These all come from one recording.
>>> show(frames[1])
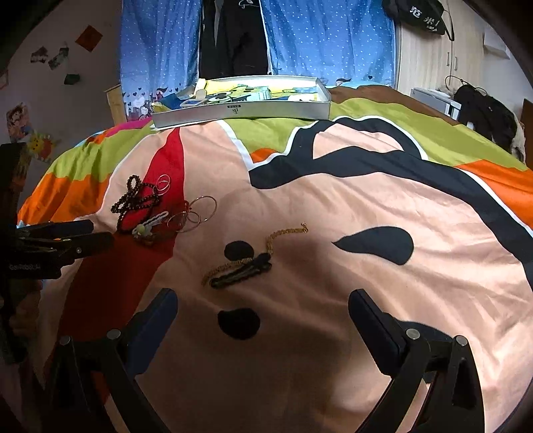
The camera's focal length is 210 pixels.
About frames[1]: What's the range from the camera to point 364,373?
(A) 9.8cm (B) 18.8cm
A
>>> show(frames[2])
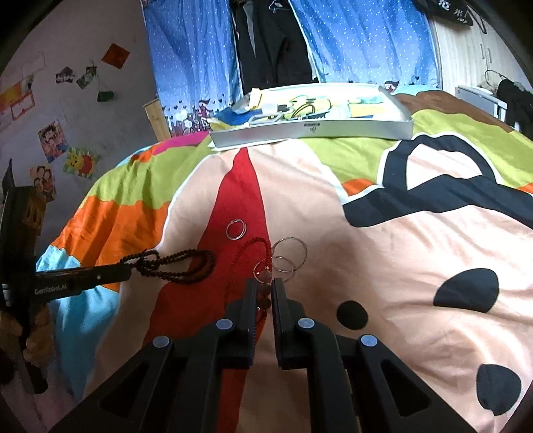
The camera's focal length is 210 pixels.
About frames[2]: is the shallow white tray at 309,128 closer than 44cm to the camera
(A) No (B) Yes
B
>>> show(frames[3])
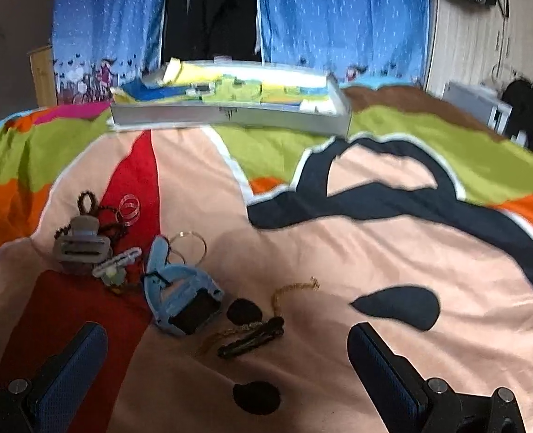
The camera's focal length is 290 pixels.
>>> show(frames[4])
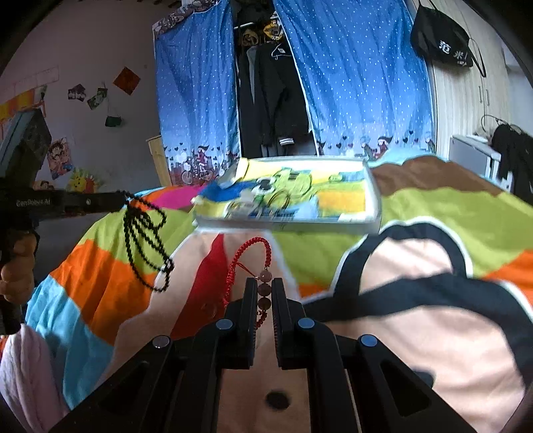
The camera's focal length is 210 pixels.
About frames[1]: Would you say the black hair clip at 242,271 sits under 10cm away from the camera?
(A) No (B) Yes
A
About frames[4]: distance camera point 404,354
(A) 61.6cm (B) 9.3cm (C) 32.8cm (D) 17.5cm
D
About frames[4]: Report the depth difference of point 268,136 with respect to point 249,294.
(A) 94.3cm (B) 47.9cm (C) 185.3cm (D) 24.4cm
A
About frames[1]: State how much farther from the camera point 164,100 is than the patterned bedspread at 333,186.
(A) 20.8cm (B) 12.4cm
B
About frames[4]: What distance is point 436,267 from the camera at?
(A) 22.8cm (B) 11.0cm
A
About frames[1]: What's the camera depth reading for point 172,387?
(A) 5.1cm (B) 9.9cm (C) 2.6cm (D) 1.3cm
B
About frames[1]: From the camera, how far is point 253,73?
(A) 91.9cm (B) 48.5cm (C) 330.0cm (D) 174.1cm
A
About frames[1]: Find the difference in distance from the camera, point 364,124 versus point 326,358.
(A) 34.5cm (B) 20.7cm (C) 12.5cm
B
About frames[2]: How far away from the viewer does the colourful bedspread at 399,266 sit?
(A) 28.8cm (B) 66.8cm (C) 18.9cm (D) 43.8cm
C
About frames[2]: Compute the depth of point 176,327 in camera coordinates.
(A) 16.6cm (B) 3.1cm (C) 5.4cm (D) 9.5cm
A
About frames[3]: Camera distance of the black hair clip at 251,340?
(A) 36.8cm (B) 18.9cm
B
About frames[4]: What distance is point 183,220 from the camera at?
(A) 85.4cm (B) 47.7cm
B
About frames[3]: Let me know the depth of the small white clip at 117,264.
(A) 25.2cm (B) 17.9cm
A
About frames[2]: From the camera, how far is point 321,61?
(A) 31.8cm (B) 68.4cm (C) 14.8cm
B
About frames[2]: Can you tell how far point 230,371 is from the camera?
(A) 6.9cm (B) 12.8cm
B
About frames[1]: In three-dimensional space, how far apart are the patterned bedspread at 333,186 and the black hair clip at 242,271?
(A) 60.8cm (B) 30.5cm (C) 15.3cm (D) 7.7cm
C
